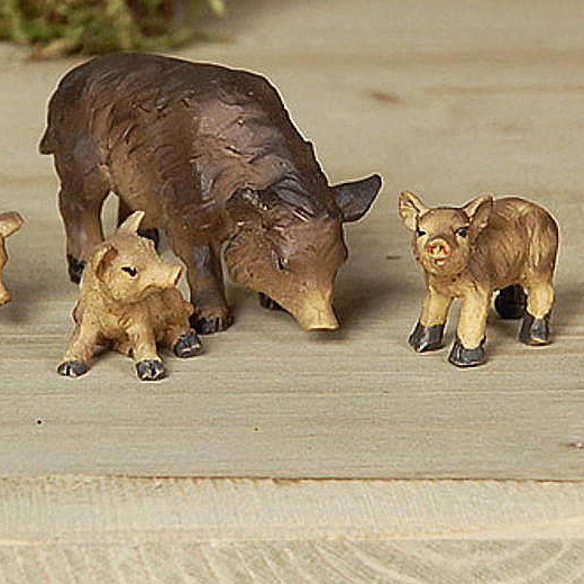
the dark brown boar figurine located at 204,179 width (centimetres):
5.6
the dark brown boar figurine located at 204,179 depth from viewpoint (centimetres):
44.9
